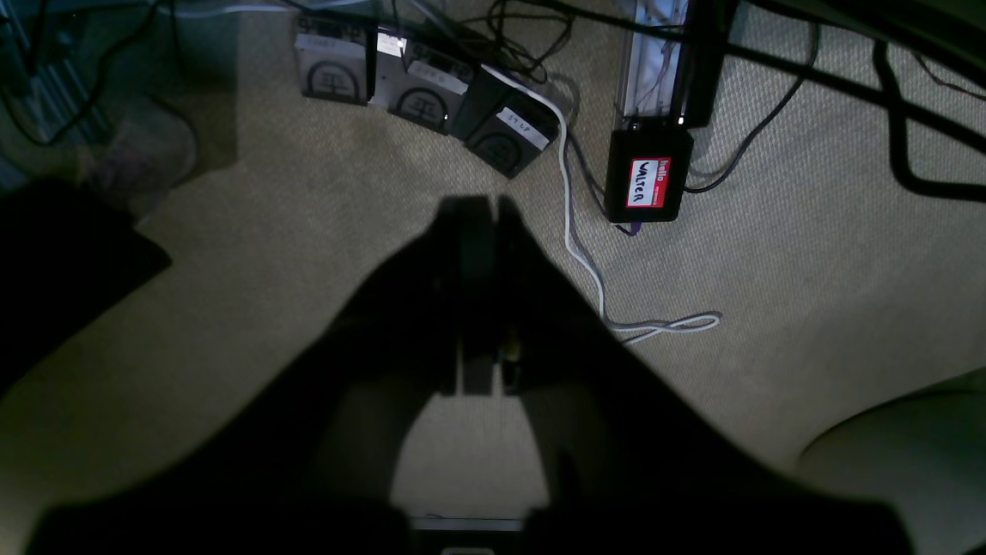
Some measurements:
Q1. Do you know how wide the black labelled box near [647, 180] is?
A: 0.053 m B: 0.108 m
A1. B

